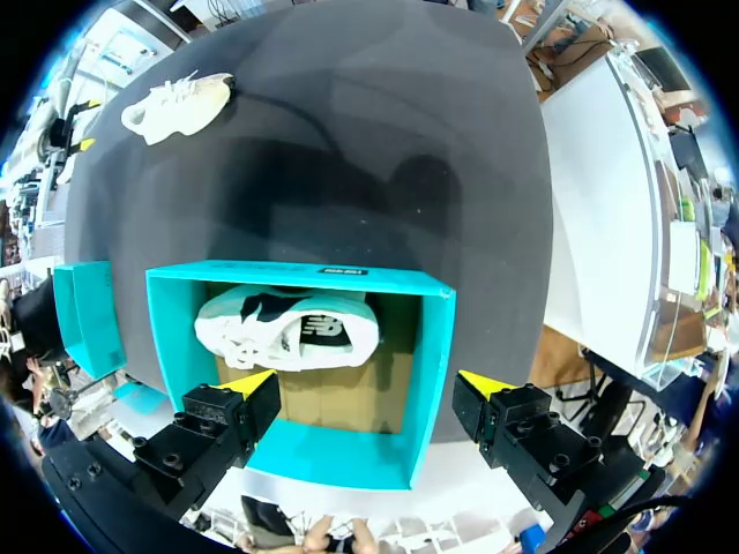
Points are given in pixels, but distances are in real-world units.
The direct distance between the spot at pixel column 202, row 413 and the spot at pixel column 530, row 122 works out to 54.8 cm.
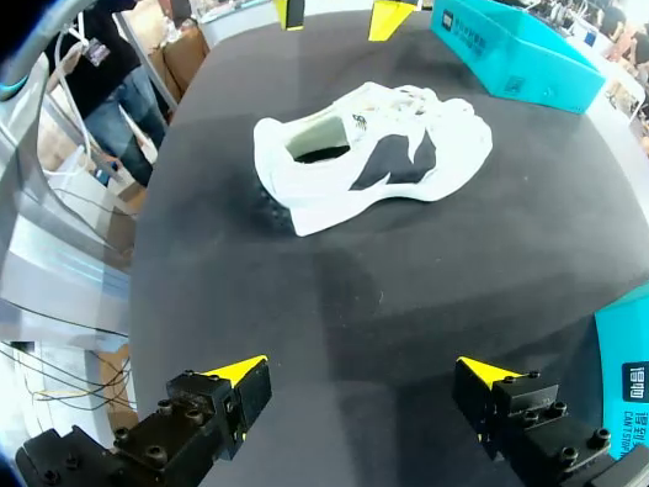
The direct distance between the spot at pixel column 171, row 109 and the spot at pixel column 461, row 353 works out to 186.2 cm.
